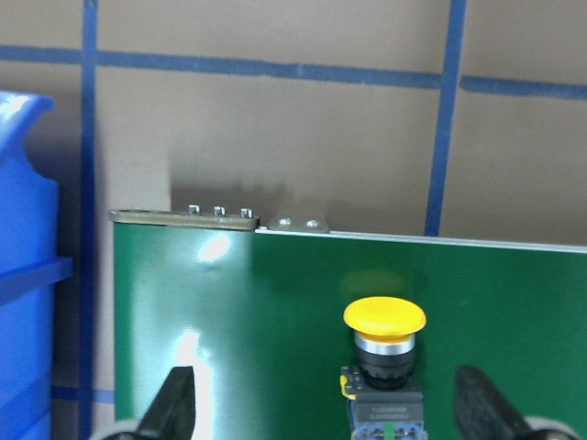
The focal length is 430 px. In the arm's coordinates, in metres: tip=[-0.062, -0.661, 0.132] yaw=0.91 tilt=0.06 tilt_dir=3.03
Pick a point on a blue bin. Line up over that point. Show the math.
Blue bin: pixel (31, 266)
Going straight down, the gripper lands at: (324, 319)
Error right in the picture ≈ -0.180 m
Error up in the picture ≈ 0.027 m
Picture right, in the arm's axes = (cos(yaw), sin(yaw)) = (cos(0.91), sin(0.91)) = (0.614, 0.790)
Picture up, in the arm's axes = (-sin(yaw), cos(yaw)) = (-0.790, 0.614)
Move = error right × picture right + error up × picture up = -0.180 × (0.614, 0.790) + 0.027 × (-0.790, 0.614) = (-0.132, -0.126) m
Goal = tip + move = (-0.062, -0.661) + (-0.132, -0.126) = (-0.194, -0.787) m
Length of the move = √((-0.132)² + (-0.126)²) = 0.182 m
Lined up already (within 0.02 m)? 0.182 ≥ 0.02, so no
